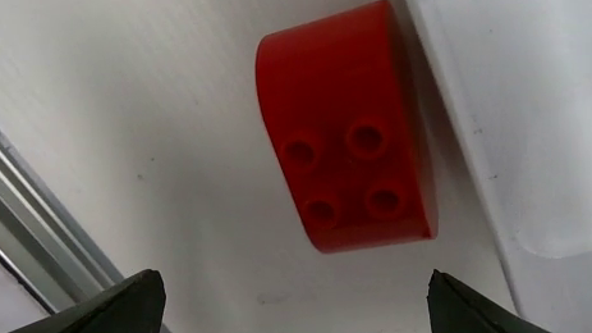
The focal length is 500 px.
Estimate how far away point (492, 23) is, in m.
0.13
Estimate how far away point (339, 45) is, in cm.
11.4
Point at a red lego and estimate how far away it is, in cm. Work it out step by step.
Location: (336, 97)
Edge pixels: (320, 20), (369, 244)
Size in pixels = sqrt((369 - 320)^2 + (244 - 20)^2) = 229 px
Actual size: about 5.7 cm
Depth = focal length * actual size / size in pixels = 500 * 5.7 / 229 = 12.4 cm
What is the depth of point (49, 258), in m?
0.22
